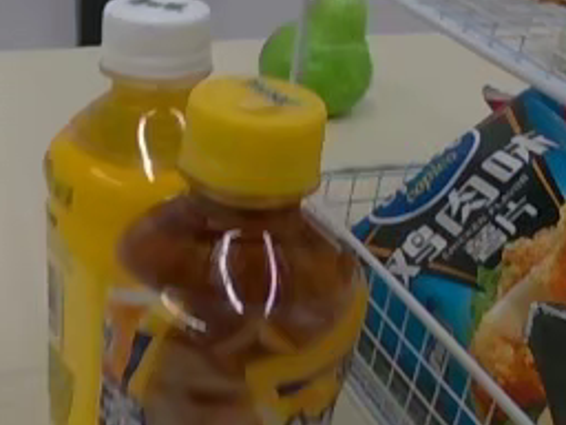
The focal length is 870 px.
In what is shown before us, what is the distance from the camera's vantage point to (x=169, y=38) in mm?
228

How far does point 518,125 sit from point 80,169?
0.545 ft

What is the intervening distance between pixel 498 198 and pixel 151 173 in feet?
0.418

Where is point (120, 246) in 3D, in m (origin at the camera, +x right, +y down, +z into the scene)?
(-0.039, 0.008, 0.208)

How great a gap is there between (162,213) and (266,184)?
0.112ft

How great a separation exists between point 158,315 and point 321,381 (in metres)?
0.042

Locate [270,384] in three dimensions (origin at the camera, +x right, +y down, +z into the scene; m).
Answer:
(-0.003, 0.038, 0.195)

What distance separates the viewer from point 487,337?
0.922ft

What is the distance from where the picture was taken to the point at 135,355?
0.196 m

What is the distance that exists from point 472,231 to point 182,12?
0.414 feet

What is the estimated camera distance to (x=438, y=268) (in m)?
0.303

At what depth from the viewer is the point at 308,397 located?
20.3cm

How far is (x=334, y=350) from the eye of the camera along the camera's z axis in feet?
0.661

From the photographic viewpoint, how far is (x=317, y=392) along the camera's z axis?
0.675 feet

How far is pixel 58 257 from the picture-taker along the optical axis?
0.252 m

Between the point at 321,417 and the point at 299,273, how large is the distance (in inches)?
1.60

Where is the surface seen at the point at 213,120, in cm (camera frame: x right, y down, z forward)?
(-1.5, -1.9, 17.9)

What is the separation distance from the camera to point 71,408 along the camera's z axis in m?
0.272
